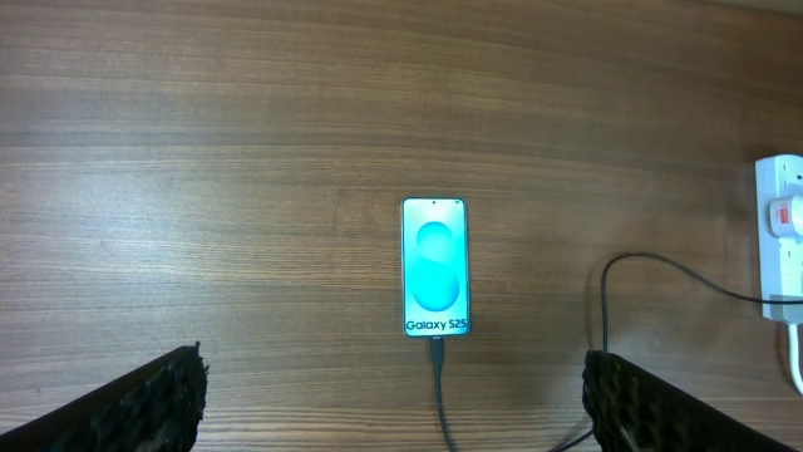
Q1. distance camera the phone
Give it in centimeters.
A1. 43.6 centimeters

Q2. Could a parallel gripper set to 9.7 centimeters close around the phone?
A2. yes

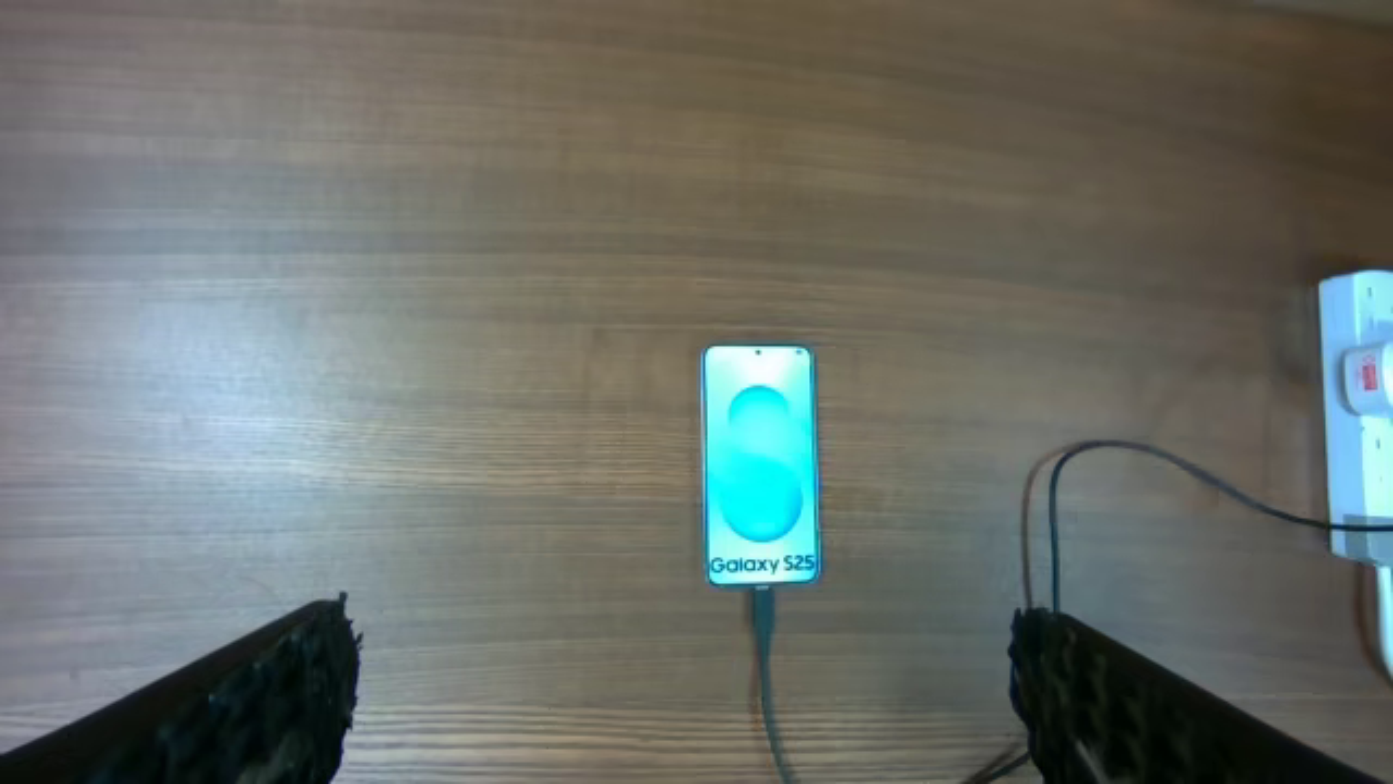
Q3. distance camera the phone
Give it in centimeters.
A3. 43.6 centimeters

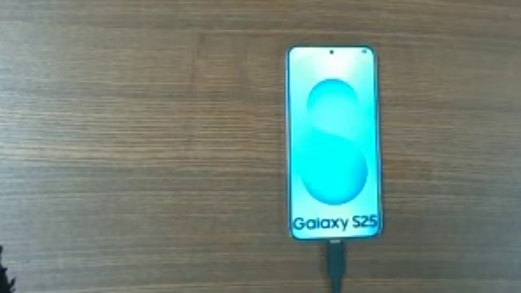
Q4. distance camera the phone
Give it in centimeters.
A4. 43.7 centimeters

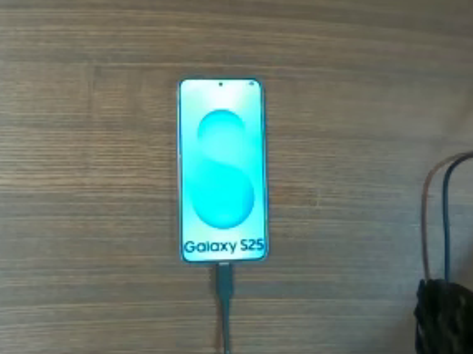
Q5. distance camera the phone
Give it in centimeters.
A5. 43.7 centimeters

